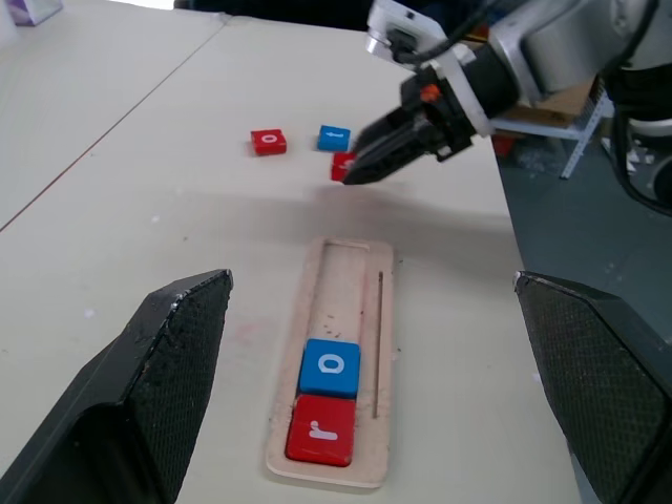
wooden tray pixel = <347, 275>
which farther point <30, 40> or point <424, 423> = point <30, 40>
